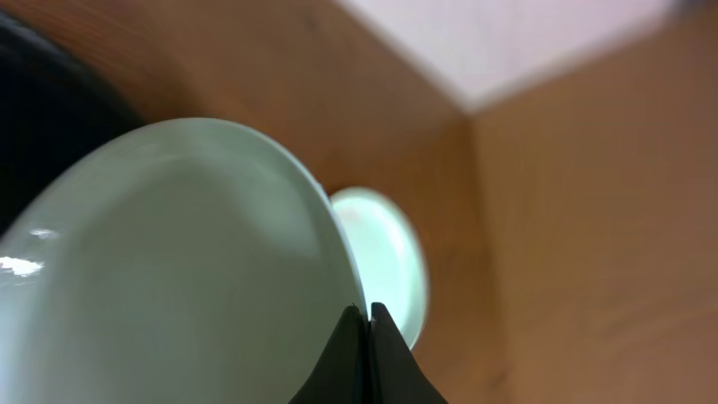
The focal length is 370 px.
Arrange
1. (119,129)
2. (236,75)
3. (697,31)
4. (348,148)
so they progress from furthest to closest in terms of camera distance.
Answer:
(697,31) > (348,148) > (236,75) > (119,129)

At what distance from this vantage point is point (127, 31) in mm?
290

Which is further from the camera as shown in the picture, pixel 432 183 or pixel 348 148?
pixel 432 183

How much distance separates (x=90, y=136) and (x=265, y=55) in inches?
7.88

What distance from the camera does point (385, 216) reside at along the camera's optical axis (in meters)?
0.450

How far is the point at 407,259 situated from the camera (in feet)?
1.509

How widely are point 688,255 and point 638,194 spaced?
0.105m

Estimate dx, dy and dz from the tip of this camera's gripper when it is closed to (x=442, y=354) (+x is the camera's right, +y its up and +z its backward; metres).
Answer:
(0.114, -0.167, -0.382)

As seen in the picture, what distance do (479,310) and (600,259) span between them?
0.208 meters

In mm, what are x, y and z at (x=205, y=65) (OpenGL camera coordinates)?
(-139, 125, -335)

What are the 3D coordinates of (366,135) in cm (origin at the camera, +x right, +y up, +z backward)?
(1.4, 8.7, -48.5)

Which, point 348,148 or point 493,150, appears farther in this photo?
point 493,150

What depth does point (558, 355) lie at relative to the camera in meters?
0.577

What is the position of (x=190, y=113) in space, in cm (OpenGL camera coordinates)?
(-14.2, 7.4, -31.1)

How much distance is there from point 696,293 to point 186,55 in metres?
0.687

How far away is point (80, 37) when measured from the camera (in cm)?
26.4

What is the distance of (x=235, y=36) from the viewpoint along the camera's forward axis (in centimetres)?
36.7

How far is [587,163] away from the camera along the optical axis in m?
0.616

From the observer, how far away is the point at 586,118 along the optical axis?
634mm

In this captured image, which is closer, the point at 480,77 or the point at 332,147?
the point at 332,147

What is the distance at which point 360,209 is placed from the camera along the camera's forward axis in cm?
42.2

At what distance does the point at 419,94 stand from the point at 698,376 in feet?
1.809

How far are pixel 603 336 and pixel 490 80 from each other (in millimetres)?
497

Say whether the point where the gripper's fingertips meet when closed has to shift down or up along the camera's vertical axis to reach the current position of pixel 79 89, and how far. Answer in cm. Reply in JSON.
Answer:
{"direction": "up", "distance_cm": 11.1}

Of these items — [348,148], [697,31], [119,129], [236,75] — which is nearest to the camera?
[119,129]

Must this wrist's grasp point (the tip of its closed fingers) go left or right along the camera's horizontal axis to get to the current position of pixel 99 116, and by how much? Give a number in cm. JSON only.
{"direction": "left", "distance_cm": 18.0}

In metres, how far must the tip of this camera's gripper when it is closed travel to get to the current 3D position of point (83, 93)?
0.265
